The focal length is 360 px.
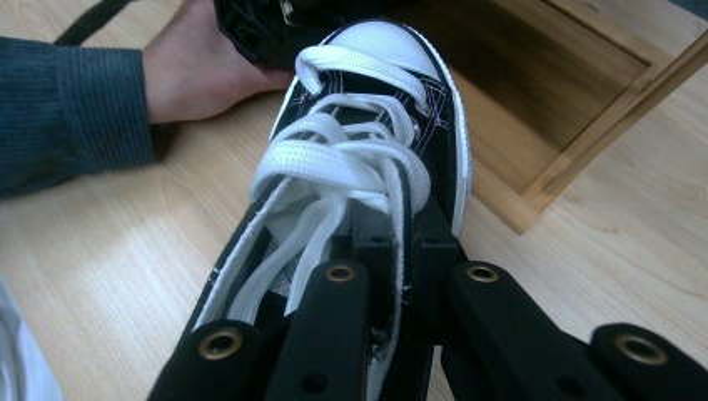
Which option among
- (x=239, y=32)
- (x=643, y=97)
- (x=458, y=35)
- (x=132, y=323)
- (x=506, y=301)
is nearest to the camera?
(x=506, y=301)

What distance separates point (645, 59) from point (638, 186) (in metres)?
0.126

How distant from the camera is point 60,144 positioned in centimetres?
23.0

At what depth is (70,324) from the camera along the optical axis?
0.243 m

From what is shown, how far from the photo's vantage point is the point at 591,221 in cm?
26.9

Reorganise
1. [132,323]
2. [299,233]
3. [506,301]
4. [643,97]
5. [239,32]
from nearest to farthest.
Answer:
1. [506,301]
2. [299,233]
3. [643,97]
4. [239,32]
5. [132,323]

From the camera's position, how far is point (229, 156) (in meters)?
0.293

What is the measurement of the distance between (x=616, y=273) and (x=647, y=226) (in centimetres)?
4.8

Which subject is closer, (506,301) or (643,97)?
(506,301)

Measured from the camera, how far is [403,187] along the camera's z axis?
95 mm

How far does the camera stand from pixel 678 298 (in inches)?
9.73

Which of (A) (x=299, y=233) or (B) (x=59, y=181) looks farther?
(B) (x=59, y=181)

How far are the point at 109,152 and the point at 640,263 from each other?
0.383 metres

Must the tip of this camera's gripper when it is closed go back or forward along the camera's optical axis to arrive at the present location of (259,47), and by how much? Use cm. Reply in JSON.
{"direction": "forward", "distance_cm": 11.4}

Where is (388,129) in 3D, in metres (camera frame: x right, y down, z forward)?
(0.013, -0.026, 0.134)

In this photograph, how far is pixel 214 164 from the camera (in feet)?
0.952

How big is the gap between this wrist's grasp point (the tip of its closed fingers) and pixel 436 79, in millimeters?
73

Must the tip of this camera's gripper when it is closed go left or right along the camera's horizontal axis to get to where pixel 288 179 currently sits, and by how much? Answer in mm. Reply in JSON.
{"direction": "left", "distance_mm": 27}

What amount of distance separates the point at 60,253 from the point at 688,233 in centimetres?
46.1

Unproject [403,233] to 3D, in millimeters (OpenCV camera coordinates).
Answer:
(12, 8, 89)

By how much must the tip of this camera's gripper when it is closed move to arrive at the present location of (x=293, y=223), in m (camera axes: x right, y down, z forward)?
(-0.028, 0.001, 0.003)

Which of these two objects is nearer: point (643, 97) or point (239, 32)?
point (643, 97)

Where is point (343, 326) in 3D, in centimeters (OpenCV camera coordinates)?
(-0.2, 2.1, 5.9)

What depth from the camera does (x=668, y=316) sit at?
243 mm

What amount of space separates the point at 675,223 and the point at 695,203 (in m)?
0.026

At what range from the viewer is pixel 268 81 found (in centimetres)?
26.5

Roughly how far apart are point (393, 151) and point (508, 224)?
0.650ft
